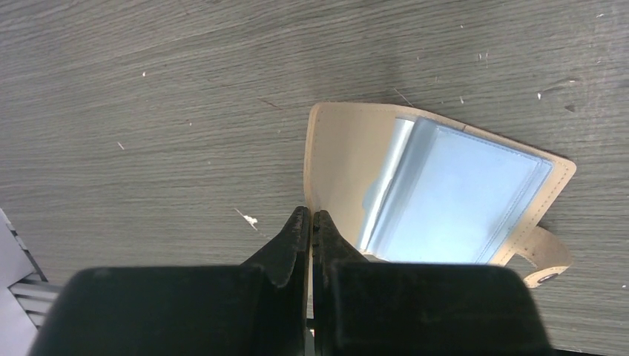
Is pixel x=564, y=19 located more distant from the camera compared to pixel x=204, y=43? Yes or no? no
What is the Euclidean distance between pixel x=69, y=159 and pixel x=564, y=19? 0.363 metres
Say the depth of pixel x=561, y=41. 0.143 metres
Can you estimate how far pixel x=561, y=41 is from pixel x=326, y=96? 0.114 metres
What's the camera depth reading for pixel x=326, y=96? 0.187 metres
